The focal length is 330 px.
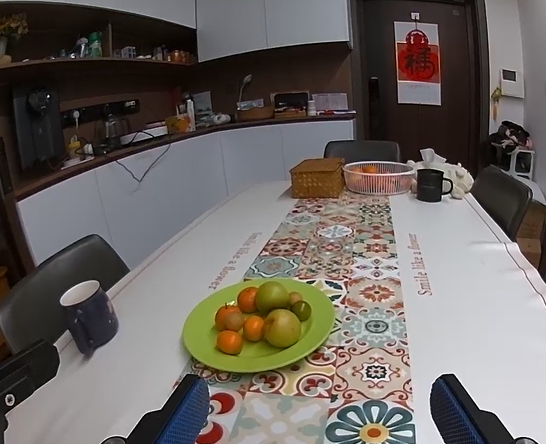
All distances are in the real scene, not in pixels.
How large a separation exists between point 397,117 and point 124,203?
1971 mm

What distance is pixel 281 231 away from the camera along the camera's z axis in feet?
2.750

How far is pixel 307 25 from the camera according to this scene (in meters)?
1.852

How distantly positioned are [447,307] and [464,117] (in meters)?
2.285

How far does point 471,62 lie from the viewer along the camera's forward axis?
1990 millimetres

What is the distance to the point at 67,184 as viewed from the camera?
1061mm

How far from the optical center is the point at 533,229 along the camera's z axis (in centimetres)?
165.2

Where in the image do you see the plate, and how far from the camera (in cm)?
(208, 345), 42.3 cm

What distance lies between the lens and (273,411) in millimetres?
317

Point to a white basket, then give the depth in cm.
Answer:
(378, 178), 103.8 cm

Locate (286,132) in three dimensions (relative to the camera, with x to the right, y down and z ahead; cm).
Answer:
(7.4, -59.1, 214.6)

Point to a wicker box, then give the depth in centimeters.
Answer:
[316, 178], 107.6 centimeters

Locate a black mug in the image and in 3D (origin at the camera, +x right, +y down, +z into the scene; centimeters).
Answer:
(431,185), at (48.4, -12.8, 94.8)

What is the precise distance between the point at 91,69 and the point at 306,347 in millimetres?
1822

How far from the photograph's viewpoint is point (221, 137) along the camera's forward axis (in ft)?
7.358

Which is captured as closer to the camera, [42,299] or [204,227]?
[42,299]

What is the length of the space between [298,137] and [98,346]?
6.178 ft

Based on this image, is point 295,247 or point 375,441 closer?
point 375,441

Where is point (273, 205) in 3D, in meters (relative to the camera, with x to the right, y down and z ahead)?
(0.002, -0.055, 1.069)

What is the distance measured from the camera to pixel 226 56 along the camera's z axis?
2059mm

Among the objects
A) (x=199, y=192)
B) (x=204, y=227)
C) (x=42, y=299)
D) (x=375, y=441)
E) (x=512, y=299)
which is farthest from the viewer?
(x=199, y=192)
